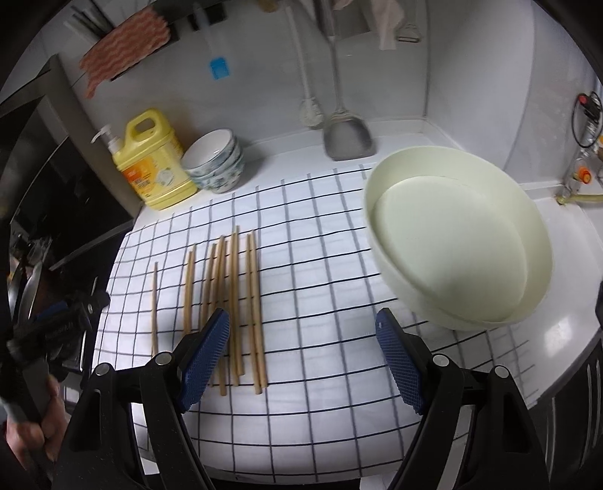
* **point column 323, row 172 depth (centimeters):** 39
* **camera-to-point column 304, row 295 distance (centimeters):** 30
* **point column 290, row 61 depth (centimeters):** 32
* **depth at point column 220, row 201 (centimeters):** 41
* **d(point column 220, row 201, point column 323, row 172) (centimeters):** 20
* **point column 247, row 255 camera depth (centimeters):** 34
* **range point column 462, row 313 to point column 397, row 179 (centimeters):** 23
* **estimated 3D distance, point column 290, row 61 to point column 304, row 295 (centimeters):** 41
